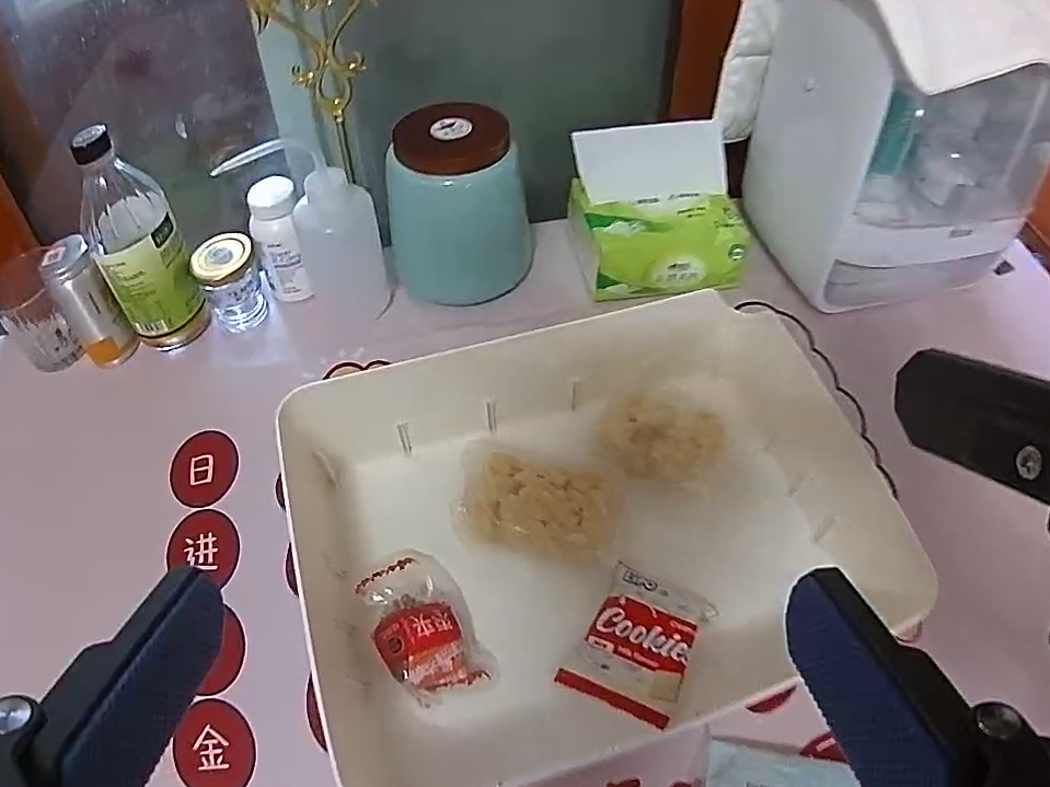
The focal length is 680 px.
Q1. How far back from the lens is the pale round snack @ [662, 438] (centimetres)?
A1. Somewhere near 41.1 cm.

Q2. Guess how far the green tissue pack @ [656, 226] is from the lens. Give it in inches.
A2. The depth is 19.3 in.

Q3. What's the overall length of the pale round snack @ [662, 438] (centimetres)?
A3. I make the pale round snack @ [662, 438] about 7.9 cm.

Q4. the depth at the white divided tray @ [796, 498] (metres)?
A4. Its depth is about 0.406 m.

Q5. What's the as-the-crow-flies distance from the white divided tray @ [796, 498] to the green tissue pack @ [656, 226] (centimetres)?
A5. Around 22.4 cm, point to point.

